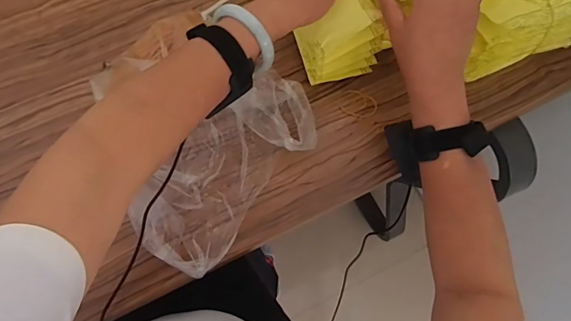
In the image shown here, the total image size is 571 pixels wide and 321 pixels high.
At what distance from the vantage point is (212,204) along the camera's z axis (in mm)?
474

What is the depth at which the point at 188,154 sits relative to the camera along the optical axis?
1.636 feet

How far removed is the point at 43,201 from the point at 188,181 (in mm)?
191

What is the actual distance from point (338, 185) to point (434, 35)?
0.20 meters

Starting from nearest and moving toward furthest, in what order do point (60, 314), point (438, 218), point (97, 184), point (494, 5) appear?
1. point (60, 314)
2. point (97, 184)
3. point (438, 218)
4. point (494, 5)

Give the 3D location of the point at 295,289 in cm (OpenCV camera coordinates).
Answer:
(2.8, 38.3, 121.7)

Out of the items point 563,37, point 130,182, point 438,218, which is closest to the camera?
point 130,182

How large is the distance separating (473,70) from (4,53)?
623 mm

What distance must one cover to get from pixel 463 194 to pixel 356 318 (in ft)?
2.62

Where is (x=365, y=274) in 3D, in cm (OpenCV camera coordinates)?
(22.1, 31.3, 112.5)

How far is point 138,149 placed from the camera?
1.104ft

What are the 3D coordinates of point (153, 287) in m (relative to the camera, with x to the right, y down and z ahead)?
(-0.145, 0.139, 0.449)

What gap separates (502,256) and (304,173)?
22.6 centimetres

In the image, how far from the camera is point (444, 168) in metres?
0.41

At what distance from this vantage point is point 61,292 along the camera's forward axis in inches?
10.24

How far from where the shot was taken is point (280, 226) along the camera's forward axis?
0.48 metres

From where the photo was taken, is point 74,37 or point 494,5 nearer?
point 494,5

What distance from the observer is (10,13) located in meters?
0.58

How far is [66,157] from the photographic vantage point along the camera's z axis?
0.990ft

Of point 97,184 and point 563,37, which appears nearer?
point 97,184

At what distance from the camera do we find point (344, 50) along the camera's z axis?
1.610 ft

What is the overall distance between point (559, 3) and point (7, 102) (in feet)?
2.27
